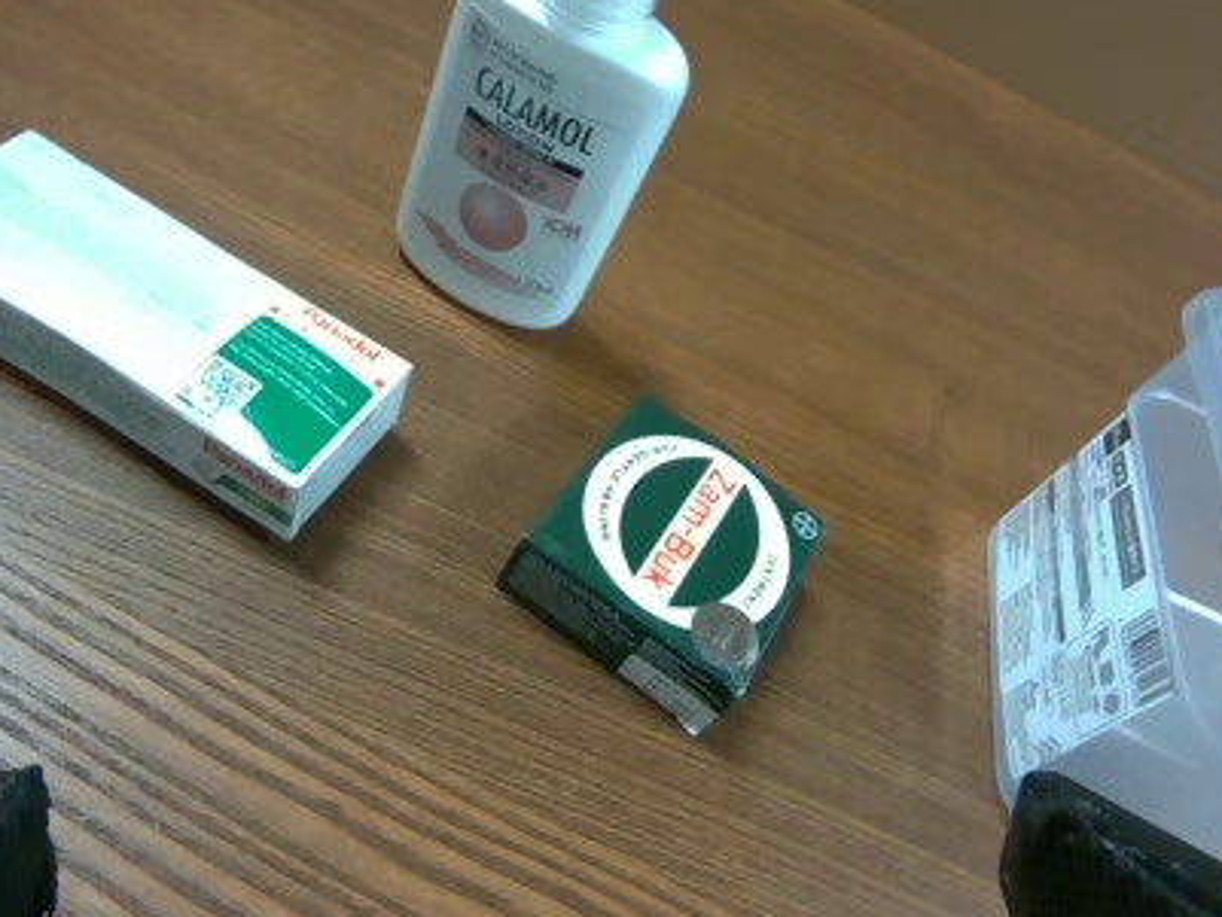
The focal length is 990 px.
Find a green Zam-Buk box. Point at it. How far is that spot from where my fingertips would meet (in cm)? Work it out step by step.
Where the fingertips would meet: pixel (527, 820), depth: about 9.5 cm
Green Zam-Buk box: pixel (659, 565), depth: about 24.0 cm
Ahead = object depth - fingertip depth = 24.0 - 9.5 = 14.5 cm
Right of the fingertips: about 3.0 cm
Down from the fingertips: about -1.1 cm
Distance = sqrt(ahead^2 + right^2 + down^2) = sqrt(14.5^2 + 3.0^2 + (-1.1)^2) = 14.8 cm
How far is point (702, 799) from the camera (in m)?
0.235
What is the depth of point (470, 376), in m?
0.291
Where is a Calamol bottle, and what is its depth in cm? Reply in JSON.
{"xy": [565, 68], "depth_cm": 23.9}
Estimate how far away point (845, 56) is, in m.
0.502
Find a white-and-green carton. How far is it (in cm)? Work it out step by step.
Pixel: (35, 254)
Opposite edges: (80, 403), (188, 230)
Span in the image = sqrt((188 - 80)^2 + (403 - 230)^2) = 204 px
Actual span: about 5.1 cm
Distance from the camera = focal length * actual span / span in the image = 990 * 5.1 / 204 = 24.8 cm
